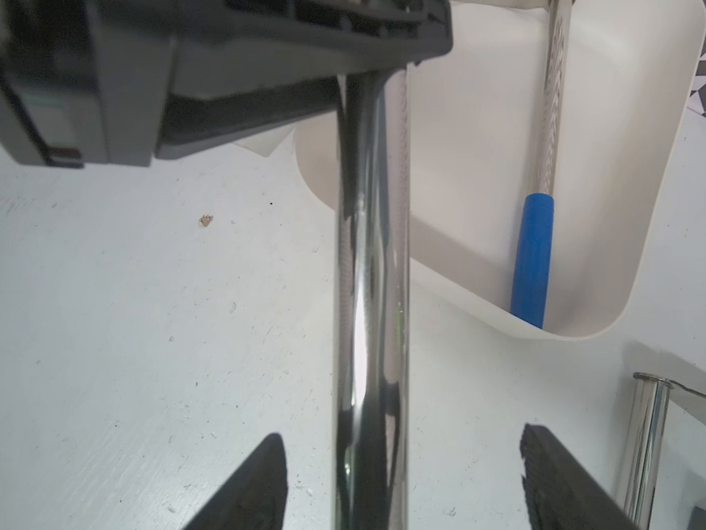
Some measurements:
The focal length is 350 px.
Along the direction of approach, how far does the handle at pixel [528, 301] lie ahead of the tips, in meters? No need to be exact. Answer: 0.18 m.
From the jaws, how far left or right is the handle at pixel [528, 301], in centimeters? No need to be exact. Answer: Right by 13 cm.
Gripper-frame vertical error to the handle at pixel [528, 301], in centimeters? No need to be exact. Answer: Down by 8 cm.
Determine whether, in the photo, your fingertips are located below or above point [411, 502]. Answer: Above.
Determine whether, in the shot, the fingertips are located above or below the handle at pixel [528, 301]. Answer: Below.
